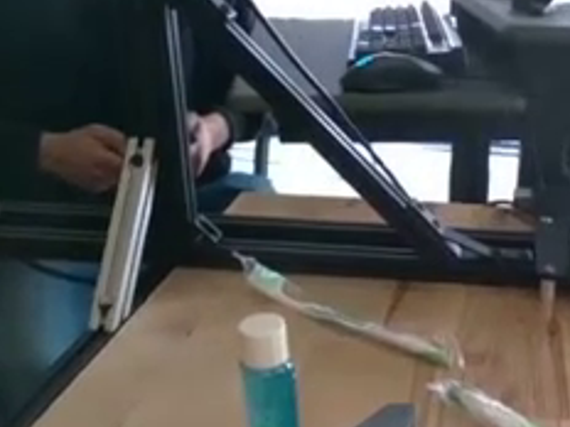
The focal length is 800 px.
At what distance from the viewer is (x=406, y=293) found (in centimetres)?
62.0

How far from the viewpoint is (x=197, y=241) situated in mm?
679

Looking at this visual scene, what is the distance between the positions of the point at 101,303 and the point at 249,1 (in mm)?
256

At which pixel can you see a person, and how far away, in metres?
(47, 77), 1.347 metres

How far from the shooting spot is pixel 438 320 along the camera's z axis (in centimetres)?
57.6

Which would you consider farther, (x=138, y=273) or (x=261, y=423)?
(x=138, y=273)

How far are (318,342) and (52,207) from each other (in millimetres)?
327

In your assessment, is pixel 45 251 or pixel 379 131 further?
pixel 379 131

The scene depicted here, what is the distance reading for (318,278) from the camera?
0.651m

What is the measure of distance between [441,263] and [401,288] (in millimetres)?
39

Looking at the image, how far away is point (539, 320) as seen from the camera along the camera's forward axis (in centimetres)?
56.6

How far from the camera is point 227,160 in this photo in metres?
1.592

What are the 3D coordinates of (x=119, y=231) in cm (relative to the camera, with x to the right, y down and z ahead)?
(-11.7, 1.5, 63.0)

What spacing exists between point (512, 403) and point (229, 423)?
17.2 centimetres

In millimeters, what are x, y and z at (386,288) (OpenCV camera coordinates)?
(81, 59, 627)

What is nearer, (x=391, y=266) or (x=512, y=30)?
(x=391, y=266)

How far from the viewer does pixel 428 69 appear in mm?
981

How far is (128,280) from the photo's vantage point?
2.044ft
